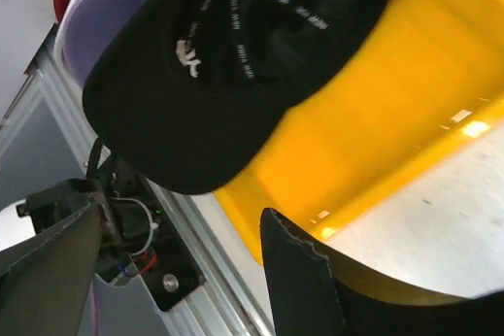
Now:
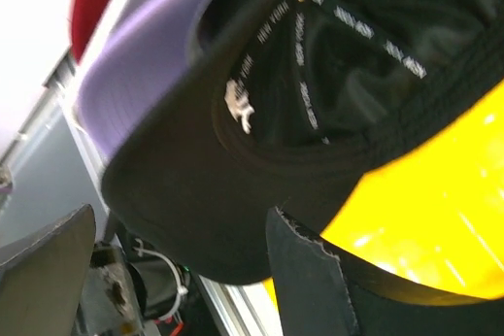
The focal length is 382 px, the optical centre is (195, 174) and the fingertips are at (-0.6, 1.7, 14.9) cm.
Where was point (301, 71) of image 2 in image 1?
[239, 35]
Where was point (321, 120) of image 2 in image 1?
[256, 72]
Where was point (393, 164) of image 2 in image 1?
[308, 98]
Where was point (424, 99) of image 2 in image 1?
[328, 47]
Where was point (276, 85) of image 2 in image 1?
[217, 44]
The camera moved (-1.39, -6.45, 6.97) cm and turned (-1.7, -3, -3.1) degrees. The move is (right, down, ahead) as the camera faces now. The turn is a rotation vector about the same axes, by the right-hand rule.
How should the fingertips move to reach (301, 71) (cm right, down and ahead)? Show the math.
In image 1: (239, 35)
Lens distortion: small
Without the rotation = (239, 35) rotated by (1.7, 3, 3.1) degrees = (268, 24)
Shift in y = 24 − 71 = -47 px
Pixels from centre = 24 − 174 = -150 px
Depth = (focal length × move down − pixels from centre × move ahead) ÷ shift = (382 × (-6.45) − (-150) × 6.97) ÷ (-47) = (-2463.9 − (-1045.5)) ÷ (-47) = -1418.4 ÷ (-47) = 30.2 cm
Right of the camera = (x − centre x) × depth ÷ focal length = (301 − 195) × 30.2 ÷ 382 = 8.4 cm
Down from the camera = (y − centre y) × depth ÷ focal length = (71 − 174) × 30.2 ÷ 382 = -8.1 cm
From the fingertips = (right, down, depth) − fingertips = (8.4, -8.1, 30.2) − (-0.6, 1.7, 14.9) = (9.0, -9.8, 15.3) cm
Between the fingers? no
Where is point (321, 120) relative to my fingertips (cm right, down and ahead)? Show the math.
In image 1: (256, 72)
Lens distortion: small
Without the rotation = (256, 72) rotated by (1.7, 3, 3.1) degrees = (283, 63)
Shift in y = 63 − 120 = -57 px
Pixels from centre = 63 − 174 = -111 px
Depth = (focal length × move down − pixels from centre × move ahead) ÷ shift = (382 × (-6.45) − (-111) × 6.97) ÷ (-57) = (-2463.9 − (-773.67)) ÷ (-57) = -1690.23 ÷ (-57) = 29.7 cm
Right of the camera = (x − centre x) × depth ÷ focal length = (321 − 195) × 29.7 ÷ 382 = 9.8 cm
Down from the camera = (y − centre y) × depth ÷ focal length = (120 − 174) × 29.7 ÷ 382 = -4.2 cm
From the fingertips = (right, down, depth) − fingertips = (9.8, -4.2, 29.7) − (-0.6, 1.7, 14.9) = (10.4, -5.9, 14.8) cm
Between the fingers? no
